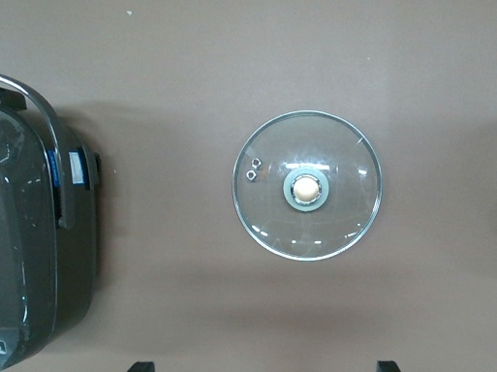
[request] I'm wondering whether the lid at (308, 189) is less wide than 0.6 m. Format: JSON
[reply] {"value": true}
